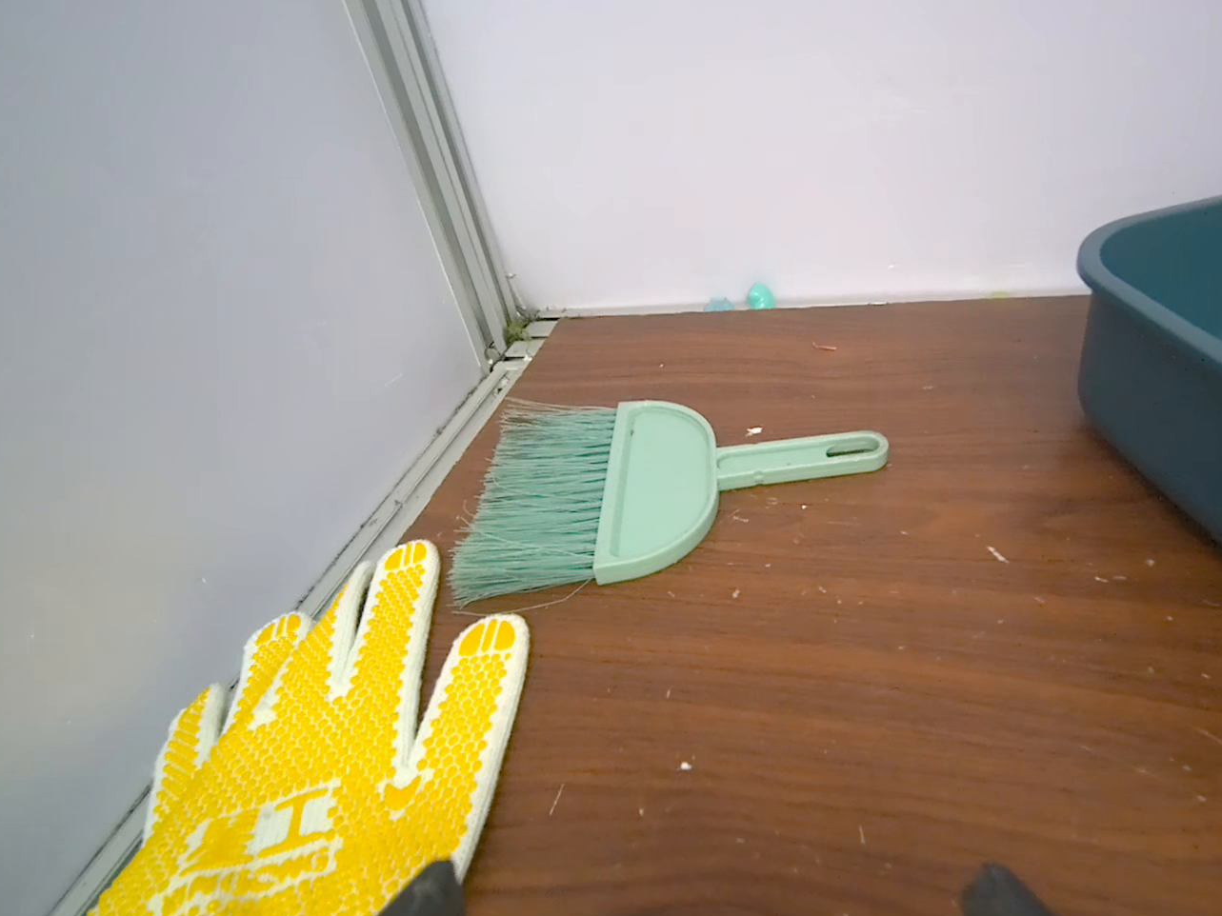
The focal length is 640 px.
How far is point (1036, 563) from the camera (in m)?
0.25
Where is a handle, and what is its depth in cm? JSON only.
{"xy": [841, 453], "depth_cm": 31.3}
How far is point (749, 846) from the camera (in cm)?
18.4
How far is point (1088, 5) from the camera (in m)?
0.33
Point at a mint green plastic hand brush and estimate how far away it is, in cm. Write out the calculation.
Pixel: (606, 481)
Opposite edges: (478, 505), (886, 444)
Size in pixels = √((886 - 478)² + (505 - 444)²) = 413 px
Real size ≈ 20.1 cm
Distance from the camera = focal length · real size / size in pixels = 640 · 20.1 / 413 = 31.1 cm
